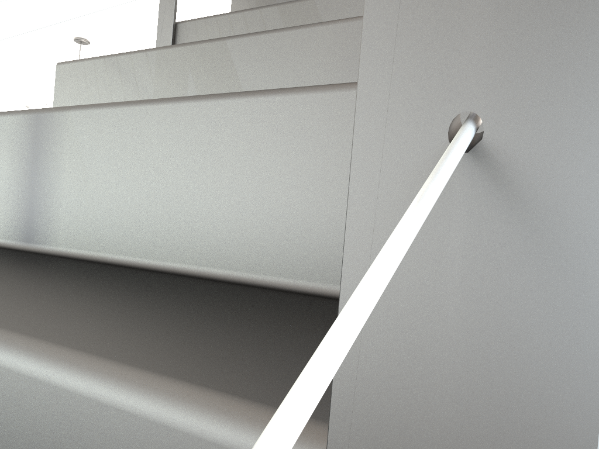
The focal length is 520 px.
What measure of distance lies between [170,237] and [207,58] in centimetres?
41

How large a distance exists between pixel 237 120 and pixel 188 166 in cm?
7

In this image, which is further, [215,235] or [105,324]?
[215,235]

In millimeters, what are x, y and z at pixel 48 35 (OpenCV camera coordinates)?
(-1415, -1139, 2920)

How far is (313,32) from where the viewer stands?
0.70 metres

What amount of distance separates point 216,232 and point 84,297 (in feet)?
0.57

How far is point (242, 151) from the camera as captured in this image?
0.44m

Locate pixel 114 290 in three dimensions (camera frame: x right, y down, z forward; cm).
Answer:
(-12, 3, 33)

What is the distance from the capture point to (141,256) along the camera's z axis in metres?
0.50

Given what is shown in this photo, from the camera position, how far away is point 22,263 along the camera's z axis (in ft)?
1.49

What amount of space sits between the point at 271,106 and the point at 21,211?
355 mm

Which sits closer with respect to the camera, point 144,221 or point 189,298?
point 189,298

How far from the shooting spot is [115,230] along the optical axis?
0.52 m

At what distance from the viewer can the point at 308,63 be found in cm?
70

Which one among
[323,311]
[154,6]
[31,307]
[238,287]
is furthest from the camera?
[154,6]

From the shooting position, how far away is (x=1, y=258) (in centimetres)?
49

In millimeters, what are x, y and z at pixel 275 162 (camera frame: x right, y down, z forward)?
(-20, -62, 425)

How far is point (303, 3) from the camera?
0.99 m

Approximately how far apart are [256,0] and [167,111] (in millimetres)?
1001

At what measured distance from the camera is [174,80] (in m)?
0.82

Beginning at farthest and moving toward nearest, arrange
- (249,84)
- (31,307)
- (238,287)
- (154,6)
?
(154,6) → (249,84) → (238,287) → (31,307)

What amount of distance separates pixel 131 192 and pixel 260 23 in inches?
26.2

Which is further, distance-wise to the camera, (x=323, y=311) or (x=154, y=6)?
(x=154, y=6)
